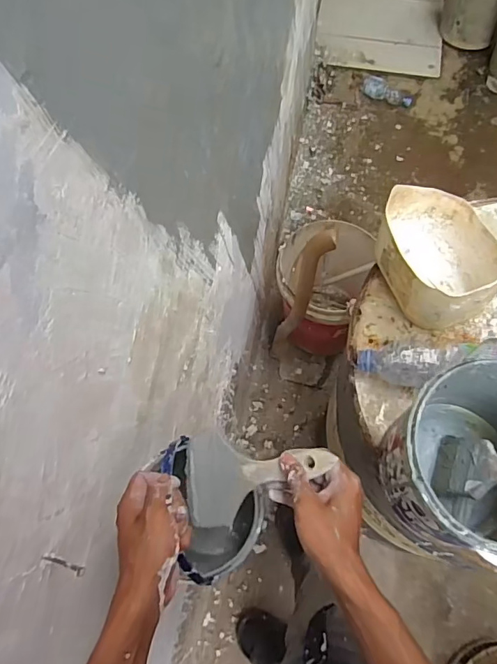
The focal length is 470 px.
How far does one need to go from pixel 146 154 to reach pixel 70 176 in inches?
6.82

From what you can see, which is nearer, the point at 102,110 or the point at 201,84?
the point at 102,110

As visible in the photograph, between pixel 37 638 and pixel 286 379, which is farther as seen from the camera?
pixel 286 379

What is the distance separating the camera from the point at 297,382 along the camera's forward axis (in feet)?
5.415

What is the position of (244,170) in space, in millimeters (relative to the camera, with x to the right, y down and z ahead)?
(-4, -379, 1083)

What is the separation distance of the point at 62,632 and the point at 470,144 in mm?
2212

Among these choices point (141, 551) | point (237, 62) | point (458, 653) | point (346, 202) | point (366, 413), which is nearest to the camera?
point (141, 551)

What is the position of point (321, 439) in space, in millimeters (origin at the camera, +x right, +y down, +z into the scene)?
(253, 350, 1576)

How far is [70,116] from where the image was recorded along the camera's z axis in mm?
411

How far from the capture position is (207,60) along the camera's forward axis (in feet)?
2.389

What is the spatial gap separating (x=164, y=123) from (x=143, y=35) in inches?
4.45

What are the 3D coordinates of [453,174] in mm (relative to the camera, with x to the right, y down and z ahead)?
(885, -681, 1916)

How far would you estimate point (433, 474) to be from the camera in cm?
60.1

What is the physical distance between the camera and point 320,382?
1.627 metres

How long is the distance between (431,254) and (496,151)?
5.329 ft

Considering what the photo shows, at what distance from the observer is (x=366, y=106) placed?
212.2 cm

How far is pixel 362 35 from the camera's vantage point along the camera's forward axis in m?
2.265

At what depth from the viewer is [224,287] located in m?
1.035

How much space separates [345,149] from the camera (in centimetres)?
204.6

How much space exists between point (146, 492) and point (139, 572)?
0.243ft

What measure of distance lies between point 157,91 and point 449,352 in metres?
0.495

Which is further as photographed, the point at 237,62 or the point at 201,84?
the point at 237,62

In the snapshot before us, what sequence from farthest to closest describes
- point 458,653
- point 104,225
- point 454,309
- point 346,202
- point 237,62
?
point 346,202
point 458,653
point 237,62
point 454,309
point 104,225
